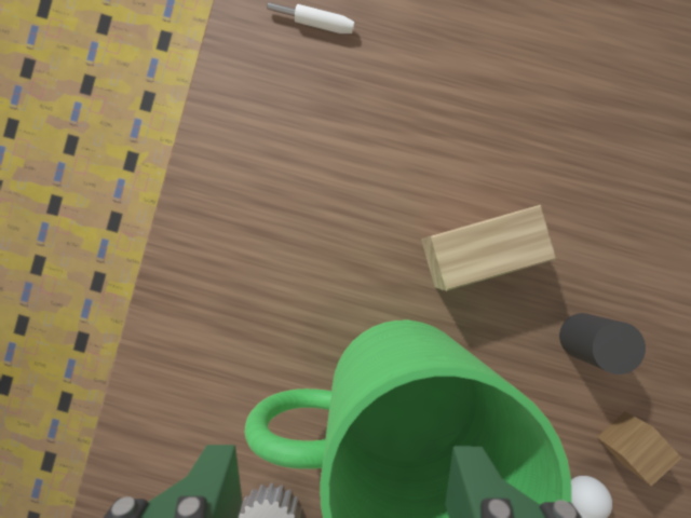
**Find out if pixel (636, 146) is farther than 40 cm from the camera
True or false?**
False

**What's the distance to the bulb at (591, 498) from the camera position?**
Approximately 22.4 cm.

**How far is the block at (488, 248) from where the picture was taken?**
I'd say 21.4 cm.

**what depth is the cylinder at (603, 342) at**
About 21.1 cm.

